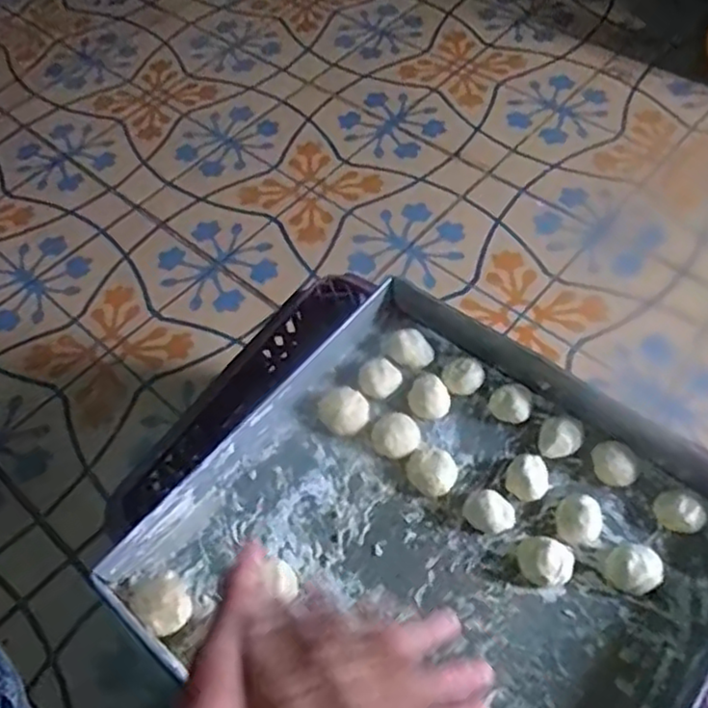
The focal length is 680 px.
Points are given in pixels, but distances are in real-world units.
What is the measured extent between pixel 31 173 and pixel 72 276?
306 millimetres

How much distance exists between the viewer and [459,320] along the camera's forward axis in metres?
0.80

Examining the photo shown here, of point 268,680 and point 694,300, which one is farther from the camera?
point 694,300

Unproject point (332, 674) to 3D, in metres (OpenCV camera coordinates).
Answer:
(-0.010, 0.148, 0.318)

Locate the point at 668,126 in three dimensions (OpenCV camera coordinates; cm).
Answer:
(63.0, -45.6, 136.5)

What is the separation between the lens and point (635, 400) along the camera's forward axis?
3.436 feet

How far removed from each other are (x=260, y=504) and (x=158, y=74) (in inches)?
47.06

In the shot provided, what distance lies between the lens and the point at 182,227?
4.263ft

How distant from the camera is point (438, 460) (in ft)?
2.31

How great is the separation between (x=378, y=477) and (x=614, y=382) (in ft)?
1.76

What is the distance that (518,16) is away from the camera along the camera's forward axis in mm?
1613

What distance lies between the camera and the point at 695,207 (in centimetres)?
126.4

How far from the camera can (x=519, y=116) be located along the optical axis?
4.609 feet

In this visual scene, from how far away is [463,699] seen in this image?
379mm

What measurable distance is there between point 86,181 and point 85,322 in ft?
1.11

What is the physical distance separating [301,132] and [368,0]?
54.5 cm

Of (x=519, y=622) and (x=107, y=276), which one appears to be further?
(x=107, y=276)

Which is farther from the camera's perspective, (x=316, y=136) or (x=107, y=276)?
(x=316, y=136)

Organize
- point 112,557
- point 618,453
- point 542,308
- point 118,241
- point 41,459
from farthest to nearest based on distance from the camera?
1. point 118,241
2. point 542,308
3. point 41,459
4. point 618,453
5. point 112,557

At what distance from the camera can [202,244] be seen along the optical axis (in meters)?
1.27

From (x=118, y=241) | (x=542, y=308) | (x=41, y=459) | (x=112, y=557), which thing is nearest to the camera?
(x=112, y=557)

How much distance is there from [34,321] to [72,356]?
11.4 cm

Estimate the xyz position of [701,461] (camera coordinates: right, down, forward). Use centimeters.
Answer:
(34.0, 10.6, 67.1)
